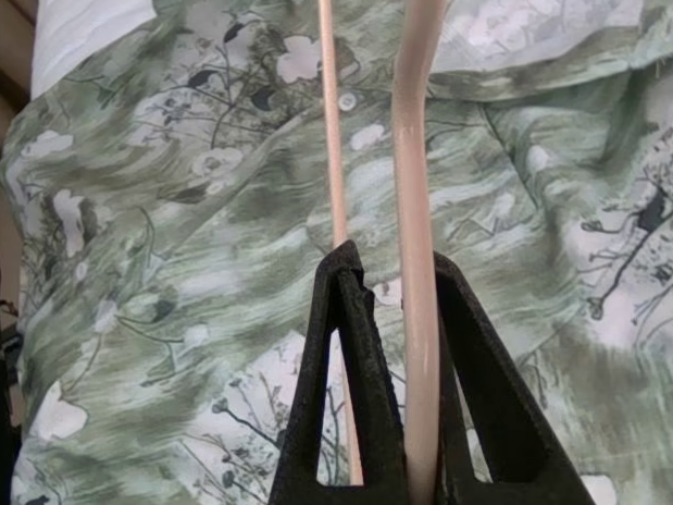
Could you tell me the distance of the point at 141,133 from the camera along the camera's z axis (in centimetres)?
53.3

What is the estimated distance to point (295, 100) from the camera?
0.469 meters

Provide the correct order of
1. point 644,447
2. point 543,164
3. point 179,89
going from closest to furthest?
point 644,447
point 543,164
point 179,89

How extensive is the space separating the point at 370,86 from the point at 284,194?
89 millimetres

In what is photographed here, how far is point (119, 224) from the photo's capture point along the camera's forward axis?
1.460ft

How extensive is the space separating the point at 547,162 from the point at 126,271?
0.827 ft

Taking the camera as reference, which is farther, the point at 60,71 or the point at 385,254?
the point at 60,71

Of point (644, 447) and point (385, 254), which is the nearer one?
point (644, 447)

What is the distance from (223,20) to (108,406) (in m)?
0.300

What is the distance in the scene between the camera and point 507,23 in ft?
1.362

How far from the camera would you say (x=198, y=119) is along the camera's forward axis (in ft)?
1.674

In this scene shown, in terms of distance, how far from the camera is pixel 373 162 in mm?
404

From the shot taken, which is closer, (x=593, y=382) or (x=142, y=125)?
(x=593, y=382)

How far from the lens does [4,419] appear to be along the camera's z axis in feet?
1.782

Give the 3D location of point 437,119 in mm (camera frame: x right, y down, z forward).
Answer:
(57, -74, 402)

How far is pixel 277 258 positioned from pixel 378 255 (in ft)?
0.210

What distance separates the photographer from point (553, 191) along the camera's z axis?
1.049 feet

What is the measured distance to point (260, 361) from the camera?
0.356m

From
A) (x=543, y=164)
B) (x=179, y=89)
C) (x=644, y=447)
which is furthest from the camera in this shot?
(x=179, y=89)

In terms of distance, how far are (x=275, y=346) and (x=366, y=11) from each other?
9.85 inches

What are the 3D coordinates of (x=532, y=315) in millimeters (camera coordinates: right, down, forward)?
(87, 28, 311)

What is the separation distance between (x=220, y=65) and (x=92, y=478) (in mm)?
301

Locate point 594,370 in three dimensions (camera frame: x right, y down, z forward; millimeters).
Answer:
(106, 49, 288)
